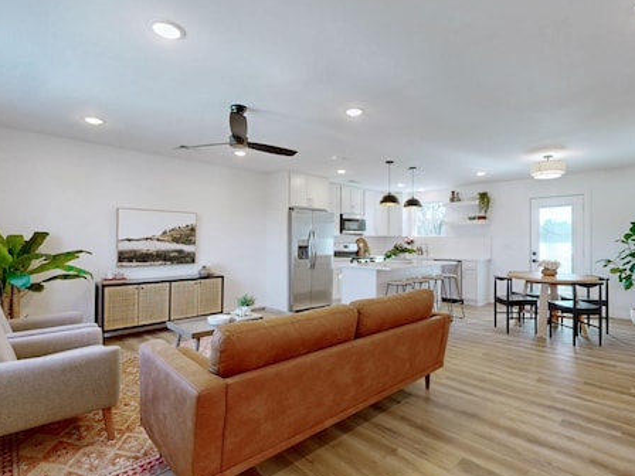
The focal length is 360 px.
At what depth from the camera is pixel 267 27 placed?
2106 mm

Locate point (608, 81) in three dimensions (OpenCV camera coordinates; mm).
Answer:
(2239, -1200, 2641)

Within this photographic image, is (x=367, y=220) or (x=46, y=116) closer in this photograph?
(x=46, y=116)

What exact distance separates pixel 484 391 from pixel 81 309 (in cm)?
480

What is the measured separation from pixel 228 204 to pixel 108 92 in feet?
10.3

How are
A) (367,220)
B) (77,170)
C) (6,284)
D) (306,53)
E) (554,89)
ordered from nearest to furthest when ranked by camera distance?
(306,53) < (554,89) < (6,284) < (77,170) < (367,220)

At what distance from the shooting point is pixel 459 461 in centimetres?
209

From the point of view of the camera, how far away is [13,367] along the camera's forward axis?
207 cm

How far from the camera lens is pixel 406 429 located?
2.45 meters

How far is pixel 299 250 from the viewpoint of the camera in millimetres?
6428

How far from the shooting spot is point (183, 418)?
1.68 meters

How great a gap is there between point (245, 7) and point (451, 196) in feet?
21.7

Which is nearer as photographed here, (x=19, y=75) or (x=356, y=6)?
(x=356, y=6)

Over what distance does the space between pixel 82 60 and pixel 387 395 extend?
3.28 metres

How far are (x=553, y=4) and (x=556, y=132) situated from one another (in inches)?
98.6

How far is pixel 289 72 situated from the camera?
2650mm

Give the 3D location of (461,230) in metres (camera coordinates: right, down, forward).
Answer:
(3.19, -0.17, 7.73)

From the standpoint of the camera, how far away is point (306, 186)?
21.5 feet

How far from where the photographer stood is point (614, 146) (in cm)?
437

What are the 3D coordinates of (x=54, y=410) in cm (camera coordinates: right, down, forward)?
(-154, 102, 218)

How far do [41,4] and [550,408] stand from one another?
14.0 ft

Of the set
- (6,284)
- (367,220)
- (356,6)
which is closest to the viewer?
(356,6)

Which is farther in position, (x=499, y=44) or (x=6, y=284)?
(x=6, y=284)
